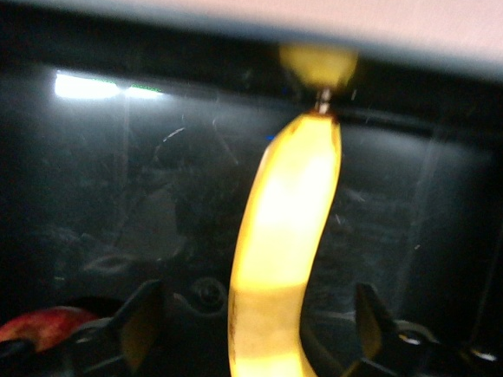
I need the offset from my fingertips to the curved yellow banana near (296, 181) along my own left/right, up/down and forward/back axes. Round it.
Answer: That's 2cm to the right, 6cm up and 2cm back.
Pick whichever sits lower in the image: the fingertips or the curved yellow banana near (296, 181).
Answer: The fingertips are lower in the image.
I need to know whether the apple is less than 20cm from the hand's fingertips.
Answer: yes
